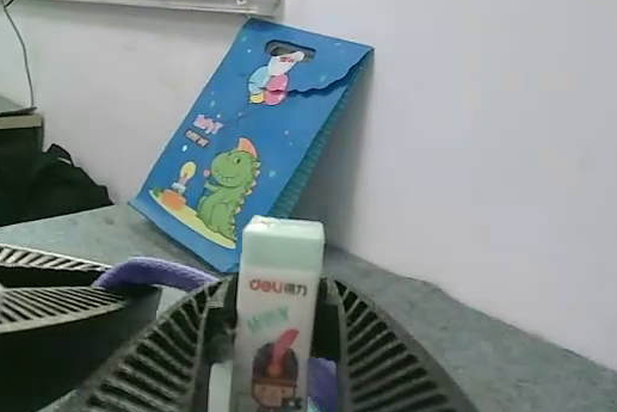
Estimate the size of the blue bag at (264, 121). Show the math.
Real size ≈ 26.7 cm
Edges: (185, 246), (320, 34)
Size in the image = √((320 − 185)² + (246 − 34)²) = 251 px
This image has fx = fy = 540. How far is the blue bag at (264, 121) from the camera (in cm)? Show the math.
Depth = focal length × real size ÷ size in the image = 540 × 26.7 ÷ 251 = 57.4 cm
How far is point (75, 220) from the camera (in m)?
0.63
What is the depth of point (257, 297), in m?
0.11
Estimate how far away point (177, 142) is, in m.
0.64
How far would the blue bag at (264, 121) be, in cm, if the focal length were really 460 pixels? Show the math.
Depth = focal length × real size ÷ size in the image = 460 × 26.7 ÷ 251 = 48.9 cm
